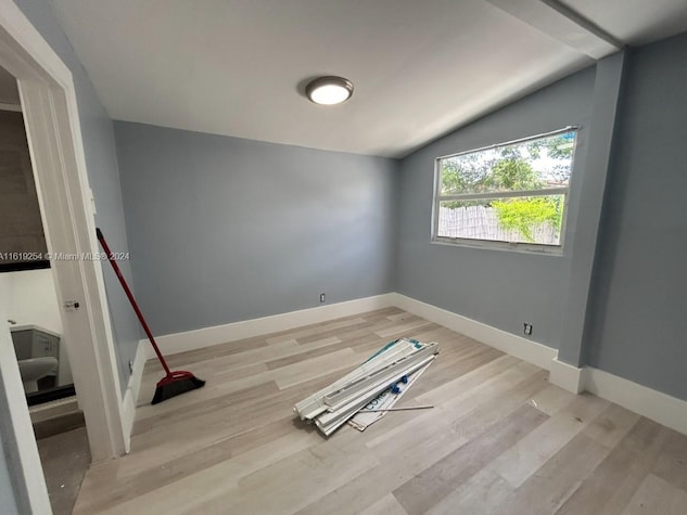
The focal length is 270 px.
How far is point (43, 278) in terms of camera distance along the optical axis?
2033 millimetres

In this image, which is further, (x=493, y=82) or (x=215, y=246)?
(x=215, y=246)

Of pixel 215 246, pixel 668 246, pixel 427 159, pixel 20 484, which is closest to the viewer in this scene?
pixel 20 484

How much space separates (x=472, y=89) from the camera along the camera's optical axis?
2.26 m

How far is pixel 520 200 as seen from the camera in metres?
2.58

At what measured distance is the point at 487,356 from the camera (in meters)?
2.65

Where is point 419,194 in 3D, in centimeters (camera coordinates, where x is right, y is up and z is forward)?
(102, 84, 361)

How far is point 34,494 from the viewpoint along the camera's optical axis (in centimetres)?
82

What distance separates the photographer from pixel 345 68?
1.88 metres

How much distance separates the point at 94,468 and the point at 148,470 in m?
0.29

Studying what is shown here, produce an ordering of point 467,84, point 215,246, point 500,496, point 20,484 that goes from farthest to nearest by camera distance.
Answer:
1. point 215,246
2. point 467,84
3. point 500,496
4. point 20,484

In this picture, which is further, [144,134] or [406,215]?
[406,215]

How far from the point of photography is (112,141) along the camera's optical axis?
7.24ft

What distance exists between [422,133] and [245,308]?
9.24 feet

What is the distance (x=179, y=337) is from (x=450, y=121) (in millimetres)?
3563

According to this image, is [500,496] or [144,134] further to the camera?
[144,134]

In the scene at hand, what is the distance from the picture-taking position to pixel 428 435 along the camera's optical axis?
5.56 ft

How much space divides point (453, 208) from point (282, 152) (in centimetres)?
209

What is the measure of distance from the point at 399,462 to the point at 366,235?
2.65 metres

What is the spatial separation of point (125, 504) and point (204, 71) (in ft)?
8.15

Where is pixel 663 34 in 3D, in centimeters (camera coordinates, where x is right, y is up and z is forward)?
(196, 137, 164)

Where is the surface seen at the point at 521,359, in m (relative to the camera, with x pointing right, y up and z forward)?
(1.71, -0.98, 2.57)

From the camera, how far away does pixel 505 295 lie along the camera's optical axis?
107 inches
